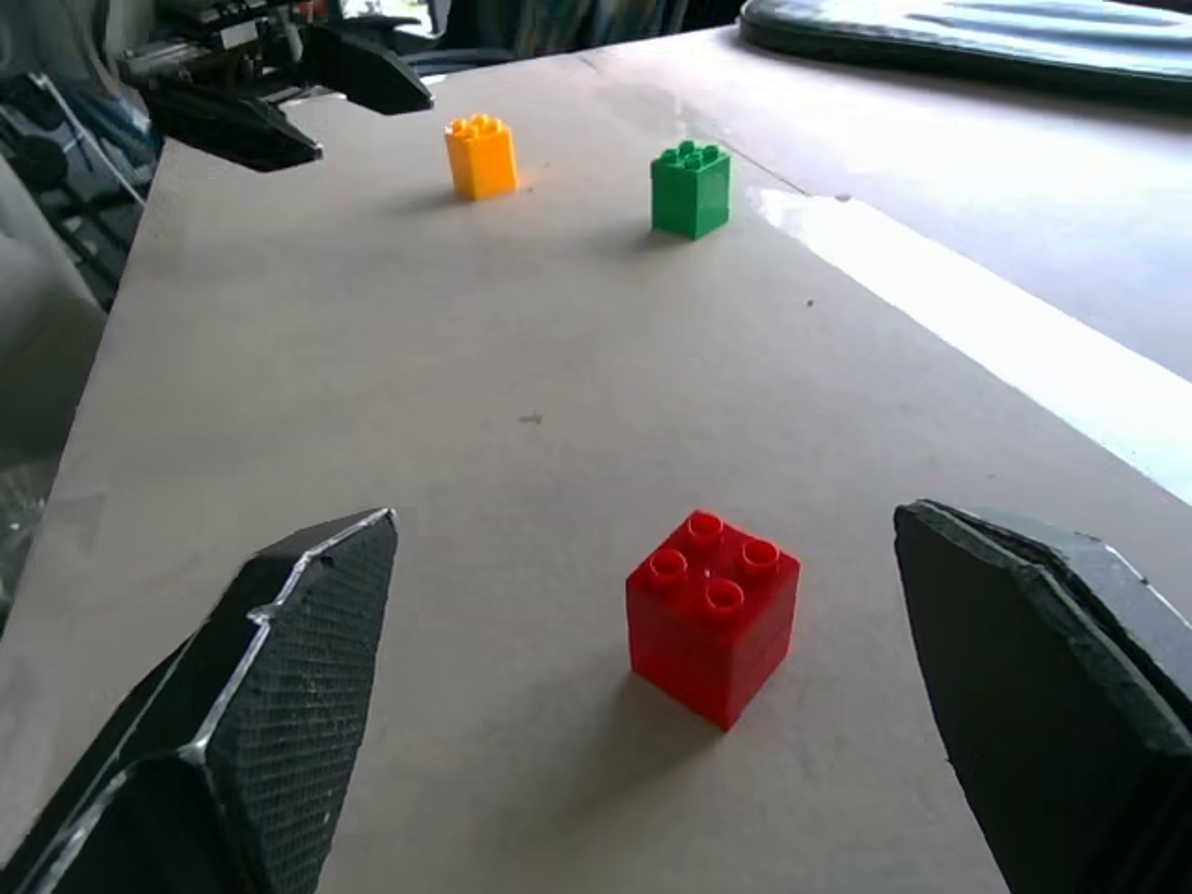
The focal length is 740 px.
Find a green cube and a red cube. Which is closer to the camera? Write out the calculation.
Green cube: at (690, 176), depth ~ 35.6 cm
Red cube: at (710, 600), depth ~ 15.5 cm
Depths: 15.5 < 35.6
Answer: red cube
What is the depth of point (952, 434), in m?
0.249
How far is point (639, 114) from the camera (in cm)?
53.2
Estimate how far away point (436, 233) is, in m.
0.409
